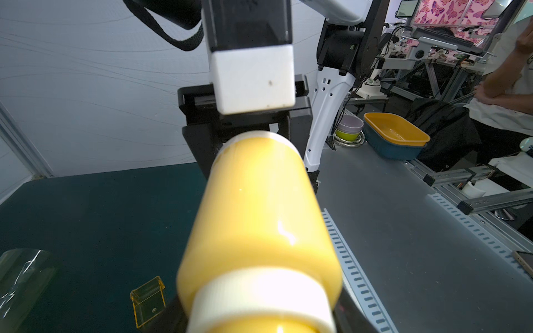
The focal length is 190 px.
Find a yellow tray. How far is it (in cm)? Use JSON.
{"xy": [393, 127], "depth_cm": 82.3}
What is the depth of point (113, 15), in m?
0.460
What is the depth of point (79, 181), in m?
0.572
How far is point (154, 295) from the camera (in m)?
0.349
